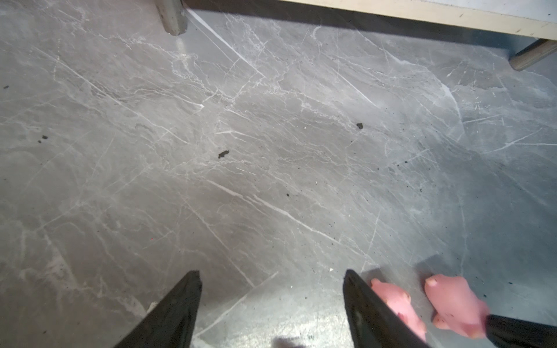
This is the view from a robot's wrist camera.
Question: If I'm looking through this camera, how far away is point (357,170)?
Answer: About 7.6 in

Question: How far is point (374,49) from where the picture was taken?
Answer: About 9.4 in

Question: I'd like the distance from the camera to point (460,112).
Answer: About 9.3 in

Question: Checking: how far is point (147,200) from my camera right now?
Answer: About 6.0 in

